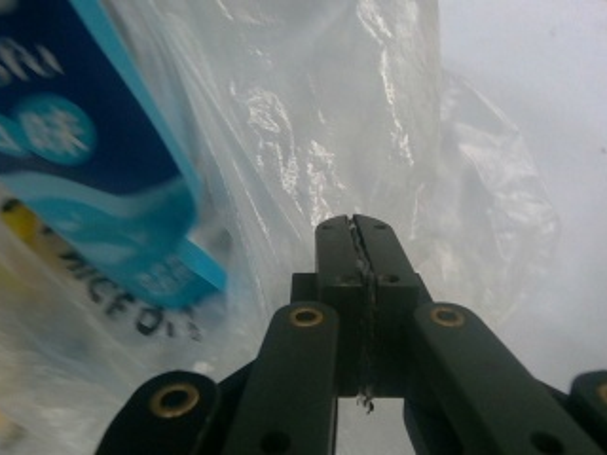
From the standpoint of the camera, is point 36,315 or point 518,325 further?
point 36,315

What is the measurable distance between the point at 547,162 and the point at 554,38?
107mm

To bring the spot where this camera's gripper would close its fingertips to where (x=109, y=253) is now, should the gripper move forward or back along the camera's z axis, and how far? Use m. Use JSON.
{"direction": "forward", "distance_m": 0.021}

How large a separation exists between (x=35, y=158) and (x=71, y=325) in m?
0.098

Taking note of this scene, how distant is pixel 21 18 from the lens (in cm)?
7.4

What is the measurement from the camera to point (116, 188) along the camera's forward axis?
0.107 meters

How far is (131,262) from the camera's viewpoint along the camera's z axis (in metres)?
0.139

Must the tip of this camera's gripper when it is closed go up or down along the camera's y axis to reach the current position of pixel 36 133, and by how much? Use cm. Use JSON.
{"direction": "up", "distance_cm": 3.0}

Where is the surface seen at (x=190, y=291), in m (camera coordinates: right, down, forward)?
(-0.044, 0.025, 0.162)

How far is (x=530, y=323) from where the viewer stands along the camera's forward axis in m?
0.152

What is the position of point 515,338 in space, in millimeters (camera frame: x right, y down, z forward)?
(78, 41, 149)

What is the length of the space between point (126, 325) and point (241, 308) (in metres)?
0.048

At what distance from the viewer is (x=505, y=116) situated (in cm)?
21.6

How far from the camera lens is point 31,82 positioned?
0.084 meters

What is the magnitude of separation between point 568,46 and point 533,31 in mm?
24

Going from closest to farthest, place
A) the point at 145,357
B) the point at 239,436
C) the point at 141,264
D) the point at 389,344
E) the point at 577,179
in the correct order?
the point at 239,436 < the point at 389,344 < the point at 141,264 < the point at 145,357 < the point at 577,179

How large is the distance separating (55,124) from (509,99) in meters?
0.219

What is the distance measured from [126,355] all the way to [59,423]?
0.031 meters

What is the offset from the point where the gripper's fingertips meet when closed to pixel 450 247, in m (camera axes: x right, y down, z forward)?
(0.051, 0.000, 0.062)

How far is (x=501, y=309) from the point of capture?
0.156 meters

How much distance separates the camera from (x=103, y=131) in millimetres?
93

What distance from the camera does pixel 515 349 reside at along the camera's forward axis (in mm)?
147

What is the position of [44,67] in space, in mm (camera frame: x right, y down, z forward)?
(-51, -31, 82)

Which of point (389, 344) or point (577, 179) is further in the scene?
point (577, 179)

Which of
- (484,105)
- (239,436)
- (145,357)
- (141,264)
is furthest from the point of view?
(484,105)

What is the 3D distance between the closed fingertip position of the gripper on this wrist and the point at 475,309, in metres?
0.073

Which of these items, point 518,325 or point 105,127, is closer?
point 105,127
